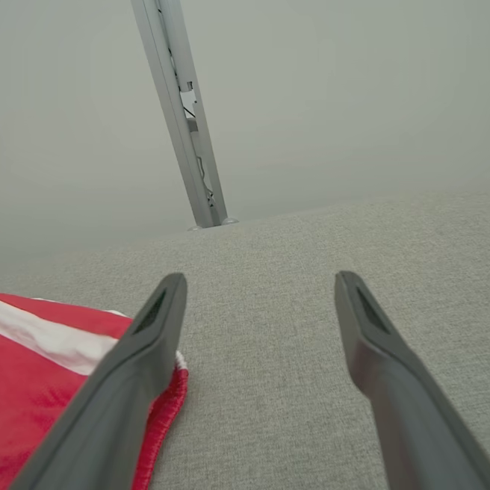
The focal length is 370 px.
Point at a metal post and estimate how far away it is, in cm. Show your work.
Pixel: (173, 87)
Edges: (157, 92), (197, 81)
Size in pixels = √((197 − 157)² + (92 − 81)²) = 41 px
Physical size ≈ 6.7 cm
Distance = focal length × physical size / size in pixels = 370 × 6.7 / 41 = 60.5 cm
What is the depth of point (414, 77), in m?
0.618
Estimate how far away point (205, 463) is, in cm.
18.3
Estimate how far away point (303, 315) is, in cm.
26.4
